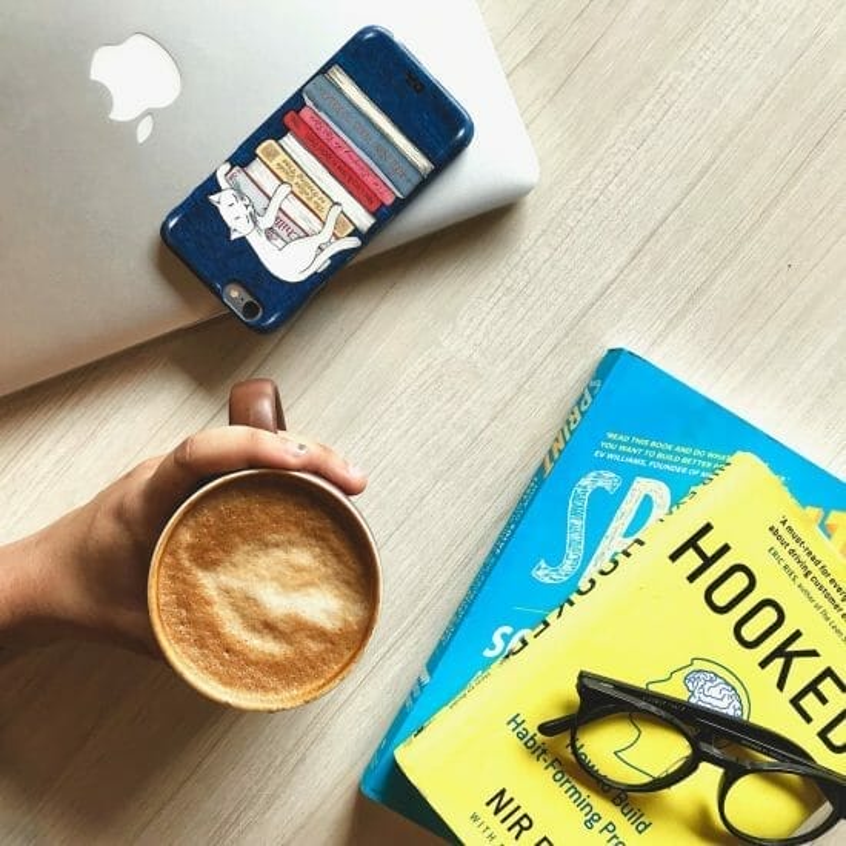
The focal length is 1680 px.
What's the z-distance of the smartphone from the camera, in centimetres? Answer in JSON.
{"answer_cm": 76.5}
What's the 3D distance the coffee mug at (265, 580) to the smartphone at (319, 180), in centimetres? Answer in JSON.
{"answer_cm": 19.3}
How far from the camera would you say the coffee mug is, in centimetres? Answer in JSON.
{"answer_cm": 68.5}
